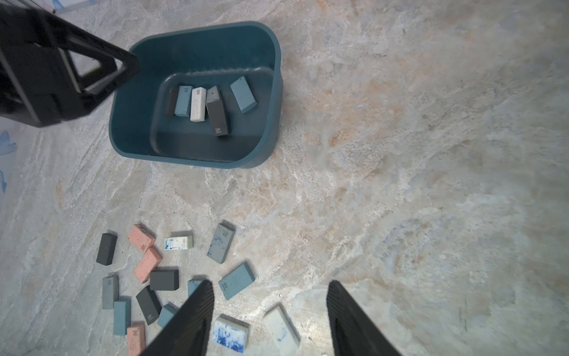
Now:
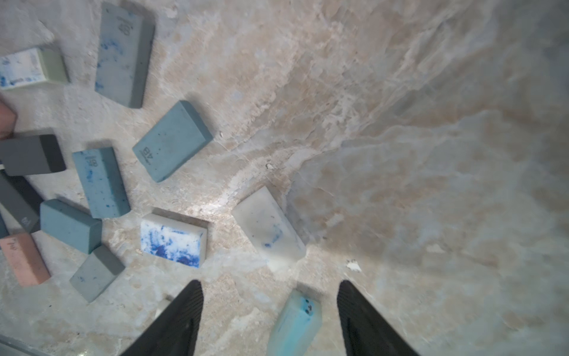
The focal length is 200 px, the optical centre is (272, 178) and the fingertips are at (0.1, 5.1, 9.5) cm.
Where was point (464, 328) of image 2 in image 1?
out of view
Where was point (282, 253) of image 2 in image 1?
[287, 345]
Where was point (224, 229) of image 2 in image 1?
[257, 329]
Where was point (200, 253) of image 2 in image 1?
[244, 343]
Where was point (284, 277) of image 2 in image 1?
out of view
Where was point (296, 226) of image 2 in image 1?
[294, 329]
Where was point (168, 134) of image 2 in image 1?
[236, 278]
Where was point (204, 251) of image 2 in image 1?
[245, 343]
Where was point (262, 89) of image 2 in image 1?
[277, 260]
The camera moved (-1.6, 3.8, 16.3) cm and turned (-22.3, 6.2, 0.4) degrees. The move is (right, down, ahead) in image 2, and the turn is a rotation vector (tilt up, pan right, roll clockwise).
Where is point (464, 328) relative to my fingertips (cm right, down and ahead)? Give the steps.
In image 1: out of view, so can't triangulate
Estimated depth ≈ 11.5 cm
Right of the camera ≈ 11.1 cm
Down from the camera ≈ 8.1 cm
Offset = (right, down, depth) - fingertips = (11.1, 8.1, 11.5) - (0.1, 5.1, 9.5) = (11.0, 3.0, 2.0) cm
Would the fingertips close on that exact spot? no
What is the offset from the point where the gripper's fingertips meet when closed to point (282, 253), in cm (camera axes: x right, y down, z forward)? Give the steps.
In image 1: (287, 345)
Lens distortion: small, but non-square pixels can throw off triangulation
Estimated depth ≈ 11.7 cm
Right of the camera ≈ 0.6 cm
Down from the camera ≈ 4.1 cm
Offset = (right, down, depth) - fingertips = (0.6, 4.1, 11.7) - (0.1, 5.1, 9.5) = (0.5, -1.0, 2.2) cm
Would the fingertips close on that exact spot? no
